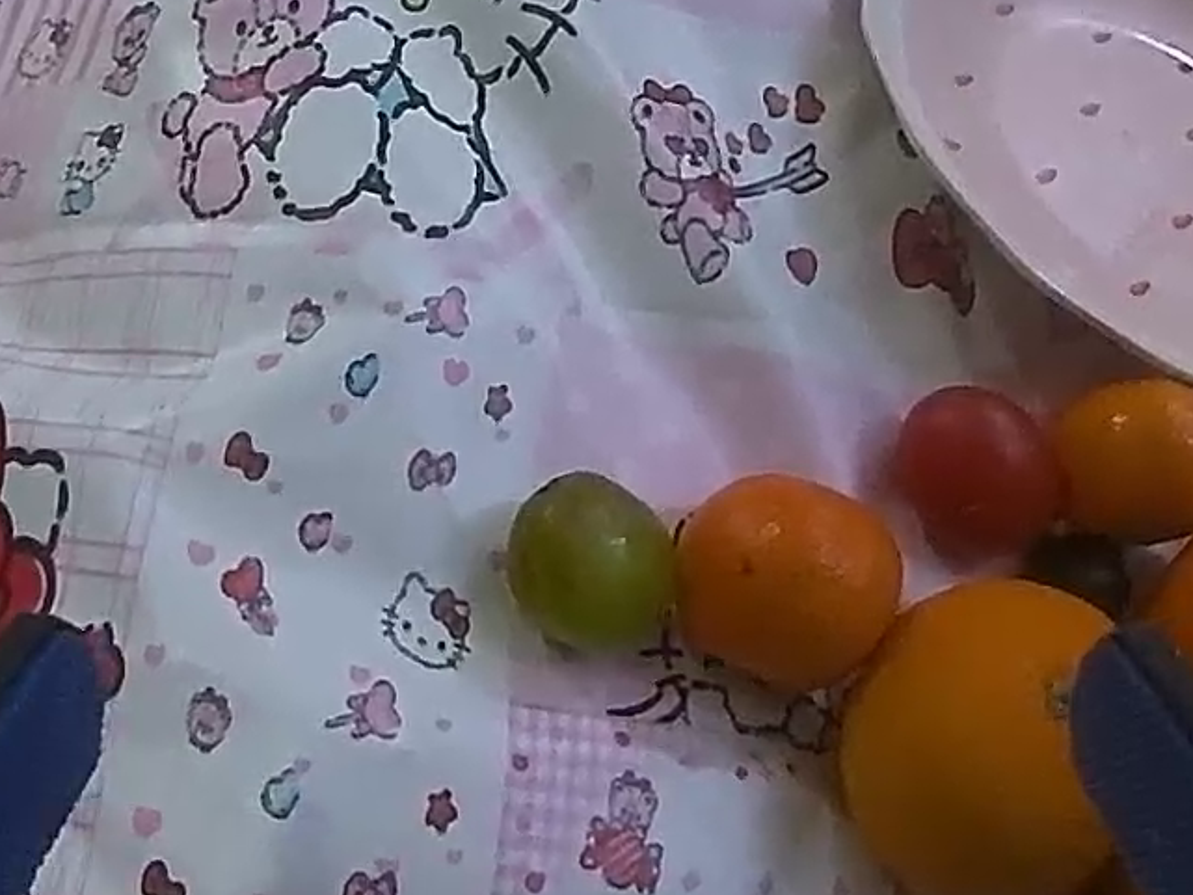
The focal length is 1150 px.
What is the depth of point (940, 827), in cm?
17.8
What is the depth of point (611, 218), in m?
0.26
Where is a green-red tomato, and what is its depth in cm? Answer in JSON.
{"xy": [590, 562], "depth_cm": 20.0}
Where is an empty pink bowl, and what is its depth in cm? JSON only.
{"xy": [1173, 134], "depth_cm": 31.0}
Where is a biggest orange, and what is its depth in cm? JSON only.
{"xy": [968, 748], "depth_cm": 17.9}
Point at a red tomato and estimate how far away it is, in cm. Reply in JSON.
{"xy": [978, 469], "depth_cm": 22.6}
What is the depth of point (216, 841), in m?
0.17
